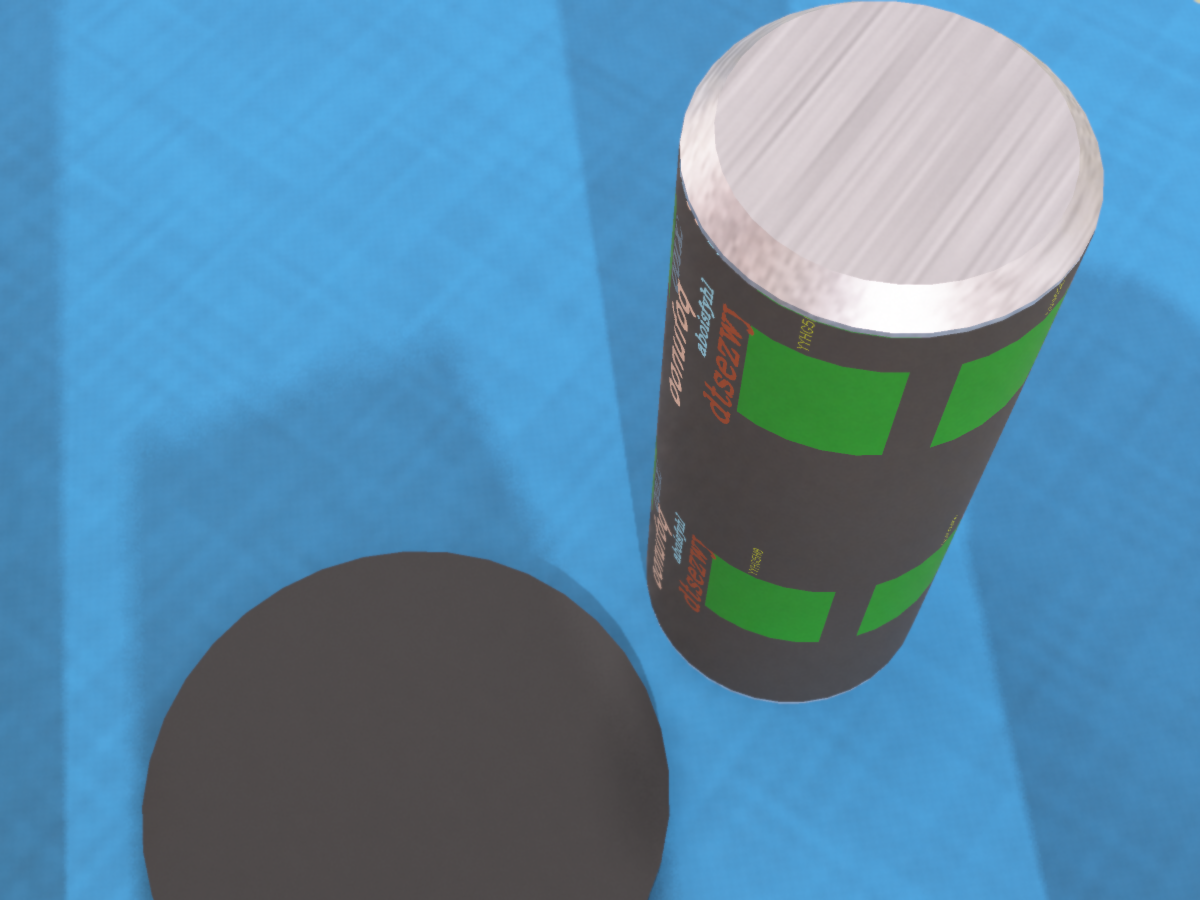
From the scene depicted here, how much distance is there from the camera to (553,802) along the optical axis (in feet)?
0.940

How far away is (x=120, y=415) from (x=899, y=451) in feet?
0.602

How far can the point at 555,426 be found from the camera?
1.080 feet

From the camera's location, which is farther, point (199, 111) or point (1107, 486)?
point (199, 111)

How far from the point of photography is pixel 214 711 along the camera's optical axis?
294mm

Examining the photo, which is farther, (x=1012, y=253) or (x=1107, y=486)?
(x=1107, y=486)

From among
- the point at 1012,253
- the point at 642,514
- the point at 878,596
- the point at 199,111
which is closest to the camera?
the point at 1012,253

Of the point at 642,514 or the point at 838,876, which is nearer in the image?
the point at 838,876

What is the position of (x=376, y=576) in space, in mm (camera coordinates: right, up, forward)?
(-43, -25, 308)

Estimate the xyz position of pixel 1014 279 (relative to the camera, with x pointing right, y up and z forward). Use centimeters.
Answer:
(4.9, 2.0, 18.6)

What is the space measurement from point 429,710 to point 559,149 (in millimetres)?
139

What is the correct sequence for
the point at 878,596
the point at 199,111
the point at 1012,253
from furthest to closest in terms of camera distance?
the point at 199,111, the point at 878,596, the point at 1012,253

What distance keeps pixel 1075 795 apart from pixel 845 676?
0.049m

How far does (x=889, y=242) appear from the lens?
18.7cm

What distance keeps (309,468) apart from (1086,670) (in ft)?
0.522

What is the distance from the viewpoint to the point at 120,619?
0.307 m

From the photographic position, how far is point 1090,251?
0.352 meters

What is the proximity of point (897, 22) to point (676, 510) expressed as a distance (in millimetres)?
88

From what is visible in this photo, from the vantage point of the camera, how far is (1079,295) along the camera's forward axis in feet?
1.136

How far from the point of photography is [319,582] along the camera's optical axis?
0.307m

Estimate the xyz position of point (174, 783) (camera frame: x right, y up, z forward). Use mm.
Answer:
(-77, -61, 288)

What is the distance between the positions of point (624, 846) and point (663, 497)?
0.217 ft

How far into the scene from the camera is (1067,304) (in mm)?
345
